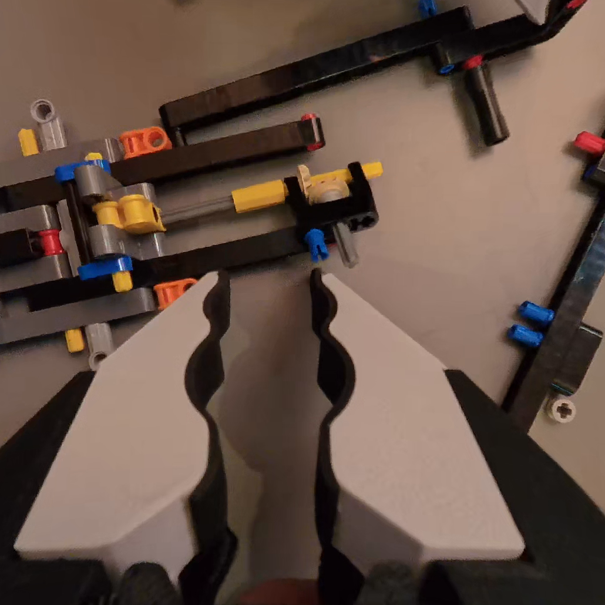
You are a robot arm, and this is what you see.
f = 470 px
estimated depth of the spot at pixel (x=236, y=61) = 16.1 centimetres
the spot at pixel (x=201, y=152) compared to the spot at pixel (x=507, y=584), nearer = The spot at pixel (x=507, y=584)
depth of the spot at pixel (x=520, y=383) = 15.0 centimetres
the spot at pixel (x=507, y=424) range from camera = 8.4 centimetres
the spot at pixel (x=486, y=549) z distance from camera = 6.4 centimetres
